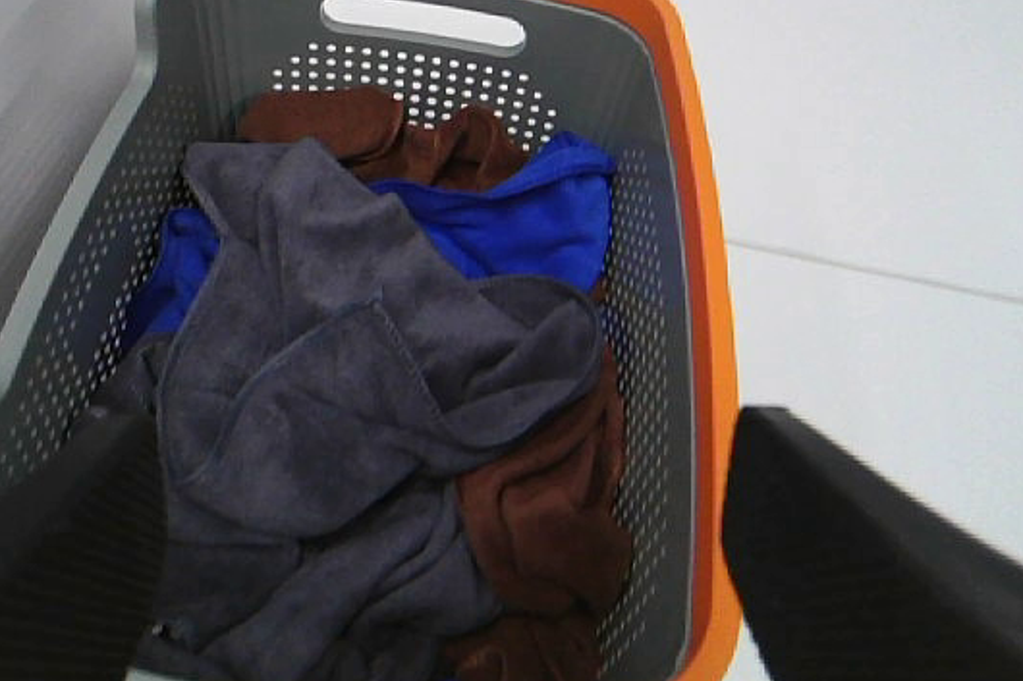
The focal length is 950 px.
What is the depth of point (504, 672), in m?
0.380
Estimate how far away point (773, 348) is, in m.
0.599
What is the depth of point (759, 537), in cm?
11.0
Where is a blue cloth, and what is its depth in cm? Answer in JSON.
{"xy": [543, 222], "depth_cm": 52.6}
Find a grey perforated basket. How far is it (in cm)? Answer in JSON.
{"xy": [234, 27], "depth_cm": 52.8}
